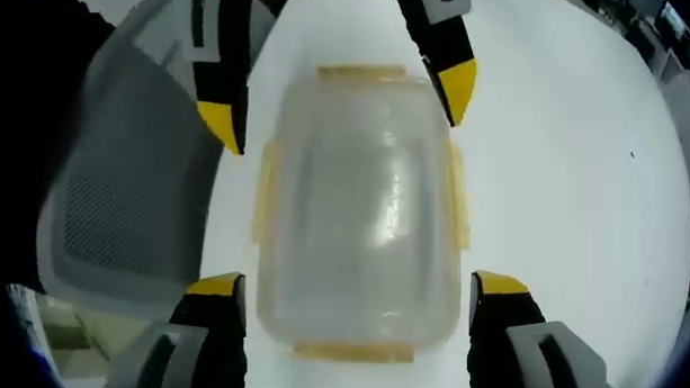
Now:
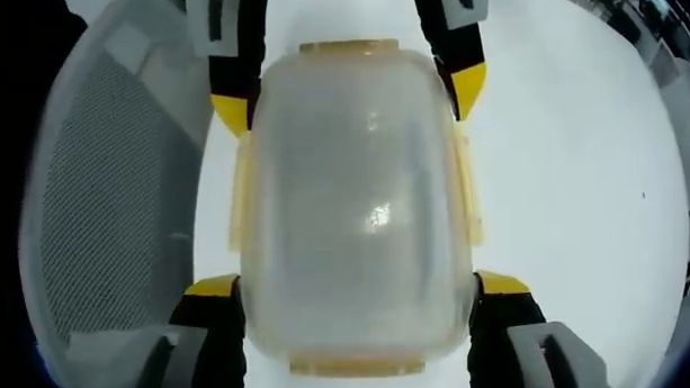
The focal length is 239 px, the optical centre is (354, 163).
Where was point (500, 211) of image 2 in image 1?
[477, 118]
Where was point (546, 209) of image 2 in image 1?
[521, 126]
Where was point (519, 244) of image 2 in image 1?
[497, 145]
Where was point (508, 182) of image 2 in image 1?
[483, 100]
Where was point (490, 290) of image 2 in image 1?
on the gripper
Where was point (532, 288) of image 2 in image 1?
[516, 188]
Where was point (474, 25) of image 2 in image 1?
on the gripper
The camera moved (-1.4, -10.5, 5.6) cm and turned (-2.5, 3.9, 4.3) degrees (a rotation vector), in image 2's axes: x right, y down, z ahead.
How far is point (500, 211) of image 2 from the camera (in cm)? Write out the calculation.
Same point in image 1: (477, 118)
Lens distortion: too large to triangulate
Depth ≈ 16.6 cm
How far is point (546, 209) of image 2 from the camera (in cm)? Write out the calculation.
Same point in image 1: (521, 126)
Lens distortion: too large to triangulate
Depth ≈ 16.3 cm
